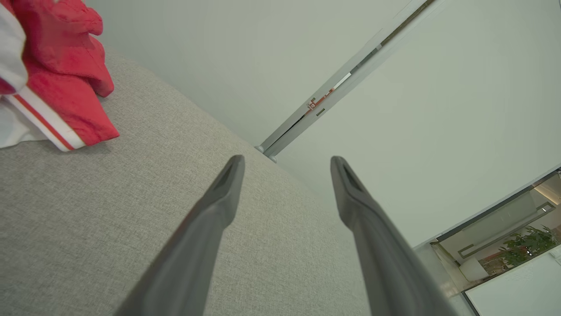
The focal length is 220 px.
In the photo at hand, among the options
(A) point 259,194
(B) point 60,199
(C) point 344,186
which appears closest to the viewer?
(C) point 344,186

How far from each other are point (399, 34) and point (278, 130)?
466 mm

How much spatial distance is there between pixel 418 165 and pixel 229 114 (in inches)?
30.11

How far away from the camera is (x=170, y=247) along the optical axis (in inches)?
2.39

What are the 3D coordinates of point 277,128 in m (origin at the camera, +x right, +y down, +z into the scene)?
(-0.009, -0.079, 0.756)

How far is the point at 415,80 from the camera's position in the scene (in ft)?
2.245

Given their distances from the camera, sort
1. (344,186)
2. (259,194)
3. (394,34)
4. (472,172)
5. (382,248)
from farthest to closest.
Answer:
(472,172) → (394,34) → (259,194) → (344,186) → (382,248)

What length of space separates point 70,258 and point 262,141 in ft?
2.137

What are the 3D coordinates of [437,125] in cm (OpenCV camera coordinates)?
(57.4, -9.1, 76.8)

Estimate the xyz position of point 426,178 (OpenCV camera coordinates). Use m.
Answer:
(0.617, 0.119, 0.891)

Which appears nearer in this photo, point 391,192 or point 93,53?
point 93,53

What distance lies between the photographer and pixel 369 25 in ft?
1.962

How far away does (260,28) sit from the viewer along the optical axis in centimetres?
59.6

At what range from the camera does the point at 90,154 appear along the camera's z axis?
200mm

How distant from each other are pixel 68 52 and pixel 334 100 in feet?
2.132

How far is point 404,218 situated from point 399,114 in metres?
0.555

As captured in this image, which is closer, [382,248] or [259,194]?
[382,248]

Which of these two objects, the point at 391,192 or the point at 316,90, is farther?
the point at 391,192

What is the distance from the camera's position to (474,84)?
69.7cm

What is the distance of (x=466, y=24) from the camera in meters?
0.606

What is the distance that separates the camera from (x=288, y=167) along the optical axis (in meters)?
0.844

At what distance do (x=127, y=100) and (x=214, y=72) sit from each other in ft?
1.333

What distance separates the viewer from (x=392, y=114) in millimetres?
740
